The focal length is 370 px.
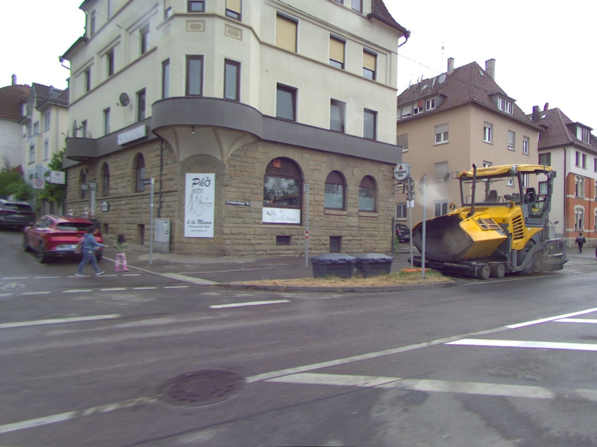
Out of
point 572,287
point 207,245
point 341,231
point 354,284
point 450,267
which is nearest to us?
point 354,284

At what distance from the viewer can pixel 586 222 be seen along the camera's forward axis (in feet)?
123

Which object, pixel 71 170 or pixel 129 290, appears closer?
pixel 129 290

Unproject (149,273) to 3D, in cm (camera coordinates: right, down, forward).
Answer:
(-439, 142, 1109)

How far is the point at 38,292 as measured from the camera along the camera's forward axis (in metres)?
7.60

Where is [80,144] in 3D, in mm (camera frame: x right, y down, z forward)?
(-12368, -4330, 21551)

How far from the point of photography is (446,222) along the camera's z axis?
1358 cm

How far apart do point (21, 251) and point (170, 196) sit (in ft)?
17.9

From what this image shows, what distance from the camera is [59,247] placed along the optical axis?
12.4 metres

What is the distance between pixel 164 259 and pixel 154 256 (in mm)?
635

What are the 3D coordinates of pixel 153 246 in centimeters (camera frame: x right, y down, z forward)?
(-620, 93, 1606)

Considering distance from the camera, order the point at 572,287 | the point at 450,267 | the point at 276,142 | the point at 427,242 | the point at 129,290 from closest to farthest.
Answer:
the point at 129,290, the point at 572,287, the point at 450,267, the point at 427,242, the point at 276,142

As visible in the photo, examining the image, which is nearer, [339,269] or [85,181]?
[339,269]

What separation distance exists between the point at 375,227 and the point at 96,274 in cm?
1386

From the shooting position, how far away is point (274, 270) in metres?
11.9

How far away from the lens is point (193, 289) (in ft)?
27.7

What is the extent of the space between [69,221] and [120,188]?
7.50m

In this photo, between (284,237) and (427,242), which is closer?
(427,242)

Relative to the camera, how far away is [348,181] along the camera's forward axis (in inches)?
758

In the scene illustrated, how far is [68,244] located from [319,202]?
10426mm

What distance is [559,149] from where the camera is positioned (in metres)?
35.4

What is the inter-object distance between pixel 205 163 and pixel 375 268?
872 centimetres

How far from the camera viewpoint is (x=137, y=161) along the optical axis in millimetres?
18687
